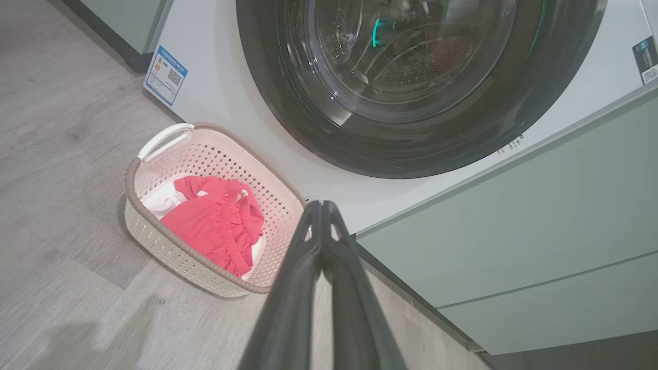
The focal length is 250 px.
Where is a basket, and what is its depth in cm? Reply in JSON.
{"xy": [206, 152], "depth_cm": 52.1}
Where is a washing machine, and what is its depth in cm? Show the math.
Pixel: (389, 95)
Endpoints: (179, 116), (600, 116)
Apparent size = 600 − 179 = 421 px
Real size ≈ 82.1 cm
Distance from the camera = focal length × real size ÷ apparent size = 250 × 82.1 ÷ 421 = 48.8 cm
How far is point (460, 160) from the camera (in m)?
0.44
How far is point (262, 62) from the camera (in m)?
0.43
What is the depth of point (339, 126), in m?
0.47
